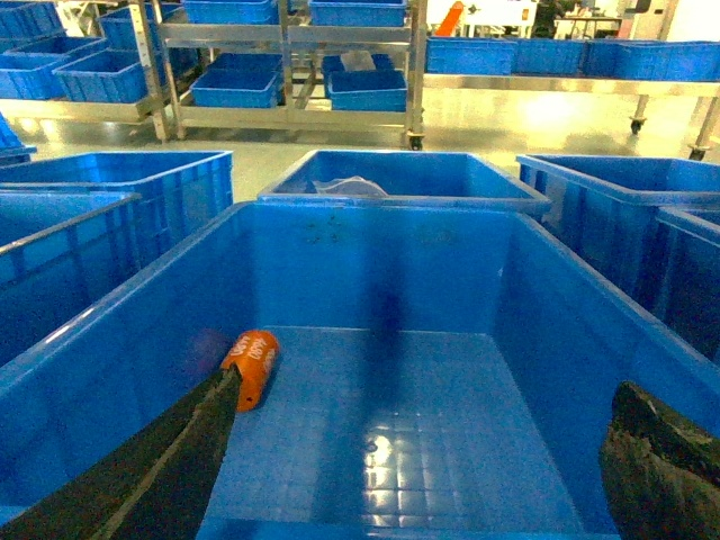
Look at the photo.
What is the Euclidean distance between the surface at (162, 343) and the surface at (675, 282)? About 52.9 centimetres.
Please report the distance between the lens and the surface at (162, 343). About 31.2 centimetres.
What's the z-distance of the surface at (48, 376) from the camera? About 20.3 centimetres.
